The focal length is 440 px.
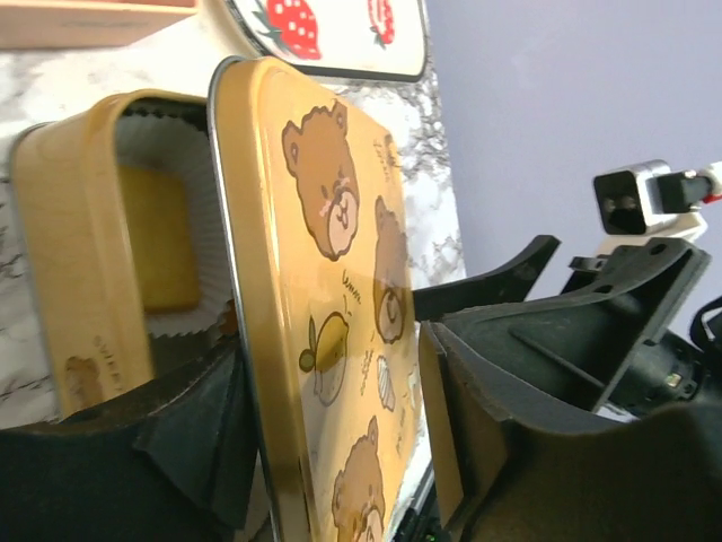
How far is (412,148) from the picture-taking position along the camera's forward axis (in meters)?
0.434

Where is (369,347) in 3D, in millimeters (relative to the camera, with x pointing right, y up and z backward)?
(2, -29, -183)

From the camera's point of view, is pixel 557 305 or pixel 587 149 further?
pixel 587 149

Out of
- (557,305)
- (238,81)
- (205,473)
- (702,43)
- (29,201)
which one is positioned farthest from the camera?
(702,43)

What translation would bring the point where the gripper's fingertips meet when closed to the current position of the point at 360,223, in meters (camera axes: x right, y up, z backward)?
(0.005, 0.041, -0.035)

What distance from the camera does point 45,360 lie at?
15.4 centimetres

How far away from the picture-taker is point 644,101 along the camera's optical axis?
0.450 meters

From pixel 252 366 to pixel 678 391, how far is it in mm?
247

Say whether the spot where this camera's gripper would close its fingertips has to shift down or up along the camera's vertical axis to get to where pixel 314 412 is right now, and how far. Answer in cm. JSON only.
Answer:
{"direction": "down", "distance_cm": 1.9}

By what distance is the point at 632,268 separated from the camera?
20.9cm

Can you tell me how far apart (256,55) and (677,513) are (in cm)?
24.9

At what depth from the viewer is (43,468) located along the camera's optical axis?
47mm

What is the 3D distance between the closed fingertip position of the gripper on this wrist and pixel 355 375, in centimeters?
2.4

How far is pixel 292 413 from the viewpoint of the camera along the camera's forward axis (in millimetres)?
113

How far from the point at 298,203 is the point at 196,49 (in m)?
0.137

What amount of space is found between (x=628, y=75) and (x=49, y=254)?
522 mm

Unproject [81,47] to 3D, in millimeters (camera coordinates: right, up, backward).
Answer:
(-107, 87, -166)

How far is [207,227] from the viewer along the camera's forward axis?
7.36 inches

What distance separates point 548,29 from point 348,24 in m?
0.258

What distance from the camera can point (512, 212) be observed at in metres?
0.549

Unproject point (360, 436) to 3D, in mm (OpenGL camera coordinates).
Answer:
(-2, -59, -163)

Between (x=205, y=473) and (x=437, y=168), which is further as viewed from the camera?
(x=437, y=168)

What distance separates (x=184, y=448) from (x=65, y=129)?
102mm

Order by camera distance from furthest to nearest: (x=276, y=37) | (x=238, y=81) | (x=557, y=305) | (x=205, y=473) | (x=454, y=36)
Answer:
(x=454, y=36) → (x=276, y=37) → (x=557, y=305) → (x=238, y=81) → (x=205, y=473)

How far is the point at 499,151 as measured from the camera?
529 mm

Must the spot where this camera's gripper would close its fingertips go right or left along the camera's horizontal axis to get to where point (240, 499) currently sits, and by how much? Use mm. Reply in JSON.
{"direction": "left", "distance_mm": 25}

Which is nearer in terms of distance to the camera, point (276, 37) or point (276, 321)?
point (276, 321)
